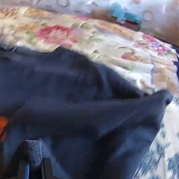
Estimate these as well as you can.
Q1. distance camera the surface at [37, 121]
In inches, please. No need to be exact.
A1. 8 inches

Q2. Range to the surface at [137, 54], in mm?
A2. 1031 millimeters

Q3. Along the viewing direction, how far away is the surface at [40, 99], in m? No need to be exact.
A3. 0.23 meters

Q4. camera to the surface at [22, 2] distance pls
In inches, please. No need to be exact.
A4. 75 inches

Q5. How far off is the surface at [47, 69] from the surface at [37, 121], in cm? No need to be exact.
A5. 10 centimeters

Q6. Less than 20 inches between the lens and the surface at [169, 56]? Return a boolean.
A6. False

